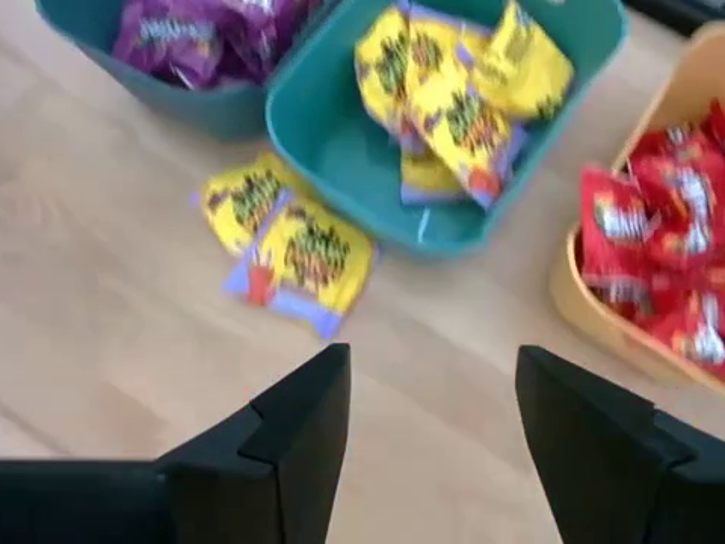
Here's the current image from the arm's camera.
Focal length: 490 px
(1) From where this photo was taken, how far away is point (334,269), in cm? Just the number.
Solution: 32.0
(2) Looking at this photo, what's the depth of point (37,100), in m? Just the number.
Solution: 0.369
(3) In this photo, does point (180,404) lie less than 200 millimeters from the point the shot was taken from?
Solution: no
